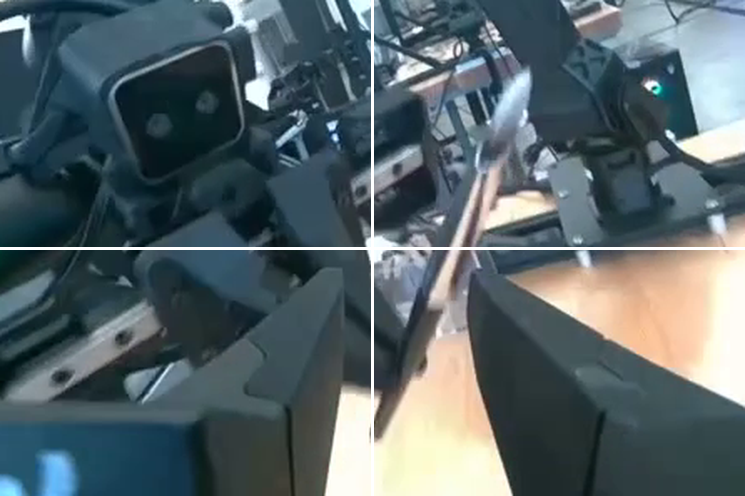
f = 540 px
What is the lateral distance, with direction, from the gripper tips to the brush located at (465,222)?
0.020 m right
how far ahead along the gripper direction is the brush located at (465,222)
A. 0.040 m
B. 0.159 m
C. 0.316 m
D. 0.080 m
A
